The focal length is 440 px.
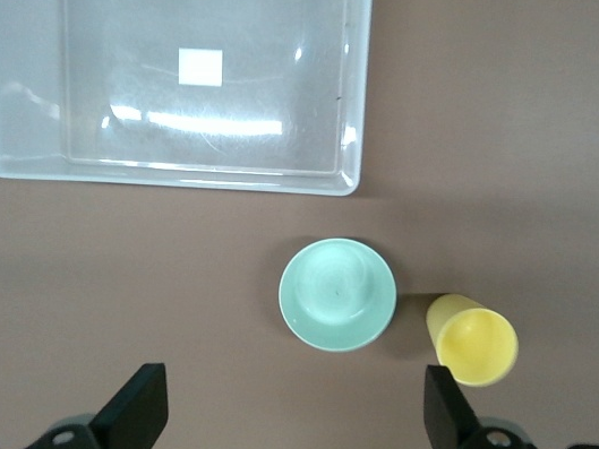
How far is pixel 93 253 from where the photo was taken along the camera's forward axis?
1.631ft

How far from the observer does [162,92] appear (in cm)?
46.9

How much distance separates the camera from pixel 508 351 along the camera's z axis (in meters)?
0.408

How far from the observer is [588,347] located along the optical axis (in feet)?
1.602

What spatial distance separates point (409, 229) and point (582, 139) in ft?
0.689

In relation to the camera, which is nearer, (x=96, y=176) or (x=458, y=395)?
(x=458, y=395)

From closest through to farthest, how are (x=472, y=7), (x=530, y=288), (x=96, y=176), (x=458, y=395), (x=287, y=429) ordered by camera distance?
(x=458, y=395), (x=96, y=176), (x=472, y=7), (x=530, y=288), (x=287, y=429)

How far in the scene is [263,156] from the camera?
1.557 ft

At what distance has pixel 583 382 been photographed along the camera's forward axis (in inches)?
19.48

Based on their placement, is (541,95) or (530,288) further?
(530,288)

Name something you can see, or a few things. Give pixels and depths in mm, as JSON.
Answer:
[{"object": "bowl", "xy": [336, 294], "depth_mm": 492}, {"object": "cup", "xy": [476, 342], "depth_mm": 448}, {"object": "empty box", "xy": [25, 85], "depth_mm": 422}]

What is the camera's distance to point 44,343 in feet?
1.689

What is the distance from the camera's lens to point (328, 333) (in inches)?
18.89

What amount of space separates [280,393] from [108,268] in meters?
0.242

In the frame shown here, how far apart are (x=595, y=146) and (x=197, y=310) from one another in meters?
0.474

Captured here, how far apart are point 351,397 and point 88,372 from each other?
0.306 meters

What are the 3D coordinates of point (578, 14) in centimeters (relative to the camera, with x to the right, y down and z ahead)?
(29.0, -21.9, 43.8)

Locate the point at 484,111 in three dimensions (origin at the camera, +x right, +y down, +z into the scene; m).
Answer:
(0.197, -0.121, 0.457)
